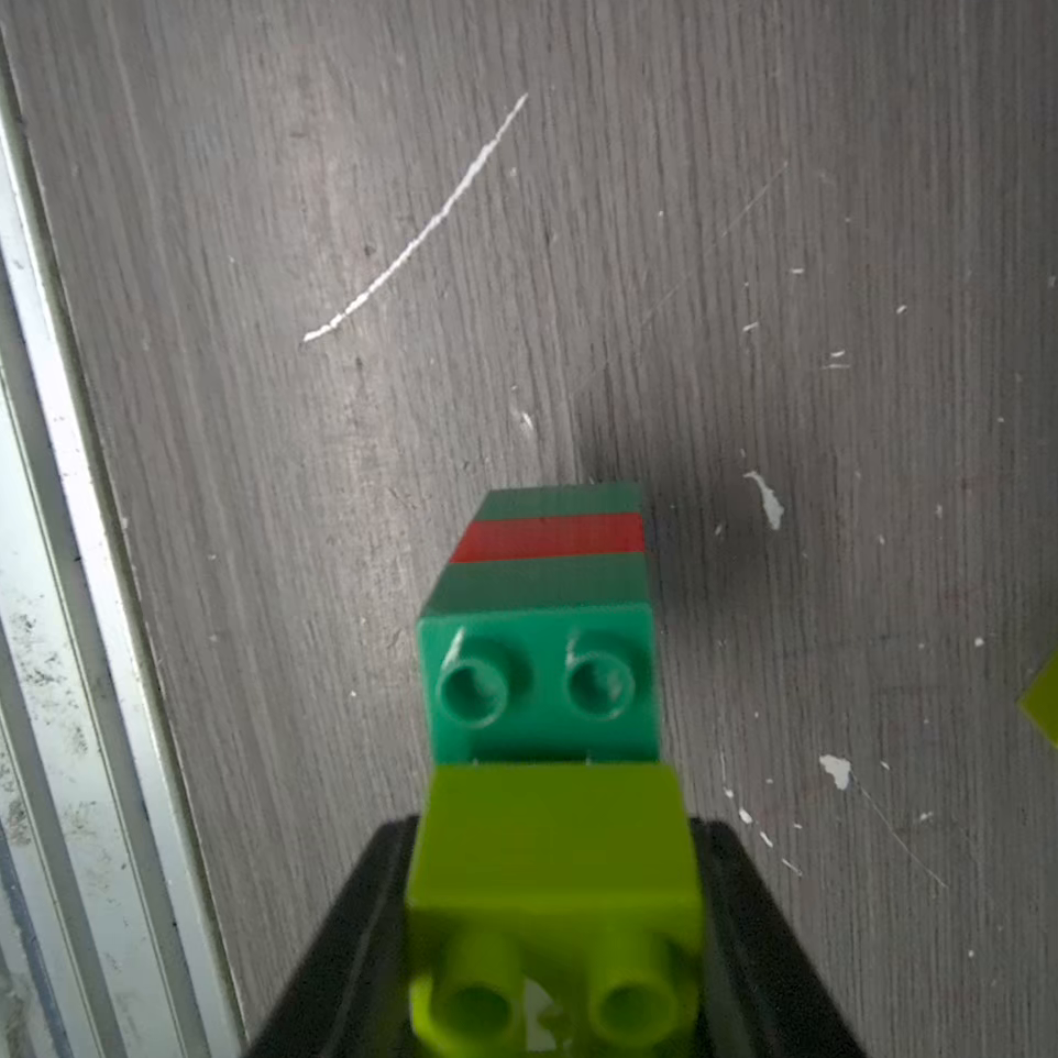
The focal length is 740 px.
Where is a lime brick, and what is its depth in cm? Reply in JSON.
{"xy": [552, 868], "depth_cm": 7.7}
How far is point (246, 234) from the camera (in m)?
0.19
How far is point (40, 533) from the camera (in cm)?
20.9
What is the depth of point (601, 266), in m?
0.18
